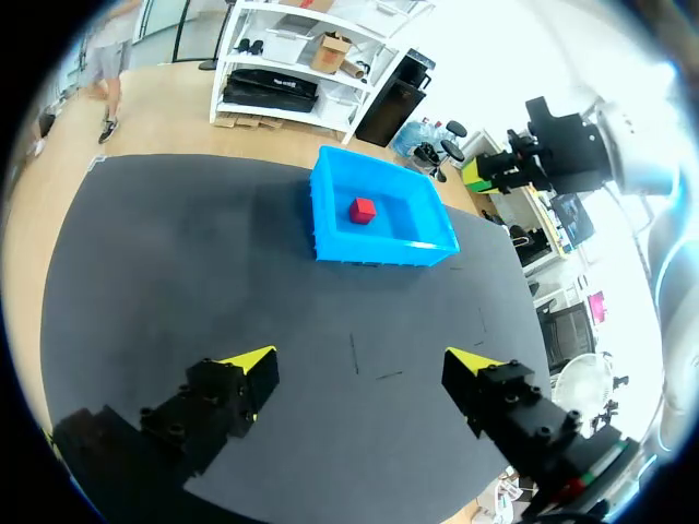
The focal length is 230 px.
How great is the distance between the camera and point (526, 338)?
0.499 metres

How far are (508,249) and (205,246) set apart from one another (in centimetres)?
80.4

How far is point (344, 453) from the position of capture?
20.6cm

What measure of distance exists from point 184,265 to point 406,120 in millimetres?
2069

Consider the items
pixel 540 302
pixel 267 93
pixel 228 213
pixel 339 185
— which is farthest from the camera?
pixel 540 302

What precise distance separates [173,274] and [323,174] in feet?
0.750

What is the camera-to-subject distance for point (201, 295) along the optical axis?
0.703 ft

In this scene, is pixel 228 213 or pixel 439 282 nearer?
pixel 228 213

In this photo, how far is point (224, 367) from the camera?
0.071 metres

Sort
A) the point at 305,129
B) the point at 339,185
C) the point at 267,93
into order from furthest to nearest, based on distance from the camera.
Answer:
the point at 305,129 > the point at 267,93 > the point at 339,185

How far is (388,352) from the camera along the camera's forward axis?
294mm

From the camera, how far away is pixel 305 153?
1460mm

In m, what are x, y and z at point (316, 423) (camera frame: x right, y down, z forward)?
(-0.049, 0.175, 0.212)

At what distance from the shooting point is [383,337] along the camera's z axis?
0.300m

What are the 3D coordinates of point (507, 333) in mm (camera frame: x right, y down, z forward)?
(354, 160, 454)

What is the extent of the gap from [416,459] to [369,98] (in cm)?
189.3

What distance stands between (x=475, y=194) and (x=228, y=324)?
2953 millimetres

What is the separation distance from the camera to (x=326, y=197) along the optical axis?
0.867 feet

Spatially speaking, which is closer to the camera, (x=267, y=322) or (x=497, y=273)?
(x=267, y=322)

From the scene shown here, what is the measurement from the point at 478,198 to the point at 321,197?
2816mm

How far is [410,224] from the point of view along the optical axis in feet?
1.399

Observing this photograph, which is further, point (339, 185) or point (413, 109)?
point (413, 109)

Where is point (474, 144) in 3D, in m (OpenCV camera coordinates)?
(1.375, -1.470, 2.229)
